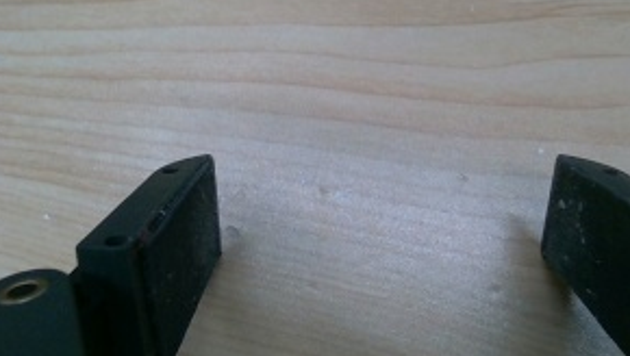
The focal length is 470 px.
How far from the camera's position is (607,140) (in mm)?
114

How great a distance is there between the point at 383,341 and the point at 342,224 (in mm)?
27

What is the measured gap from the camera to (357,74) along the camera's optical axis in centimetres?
12.7

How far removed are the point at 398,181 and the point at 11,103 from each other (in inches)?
4.14

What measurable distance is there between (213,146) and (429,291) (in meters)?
0.062

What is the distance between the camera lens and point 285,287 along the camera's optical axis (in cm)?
10.2

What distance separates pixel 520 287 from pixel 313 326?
0.045 metres

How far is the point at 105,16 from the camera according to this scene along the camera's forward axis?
0.471 ft

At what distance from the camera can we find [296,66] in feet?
0.426

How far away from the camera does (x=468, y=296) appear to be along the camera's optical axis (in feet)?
0.325

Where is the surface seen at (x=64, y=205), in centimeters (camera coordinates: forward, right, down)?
(11.5, -5.9, 0.6)

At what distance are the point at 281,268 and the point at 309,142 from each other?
0.033 metres

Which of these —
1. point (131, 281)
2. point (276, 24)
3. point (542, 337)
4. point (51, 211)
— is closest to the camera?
point (131, 281)

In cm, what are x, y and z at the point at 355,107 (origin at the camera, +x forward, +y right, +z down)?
(12.2, 1.1, -1.8)

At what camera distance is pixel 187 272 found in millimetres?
78

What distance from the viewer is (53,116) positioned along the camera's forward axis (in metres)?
0.128

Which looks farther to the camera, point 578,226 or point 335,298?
point 335,298

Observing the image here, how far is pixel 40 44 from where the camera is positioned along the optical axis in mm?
140

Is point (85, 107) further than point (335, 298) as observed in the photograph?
Yes

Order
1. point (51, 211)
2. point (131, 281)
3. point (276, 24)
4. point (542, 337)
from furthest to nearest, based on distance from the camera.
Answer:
point (276, 24)
point (51, 211)
point (542, 337)
point (131, 281)

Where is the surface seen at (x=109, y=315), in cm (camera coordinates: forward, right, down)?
(6.5, -2.7, 1.9)

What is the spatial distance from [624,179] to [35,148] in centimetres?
13.1

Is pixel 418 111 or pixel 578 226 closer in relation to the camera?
pixel 578 226
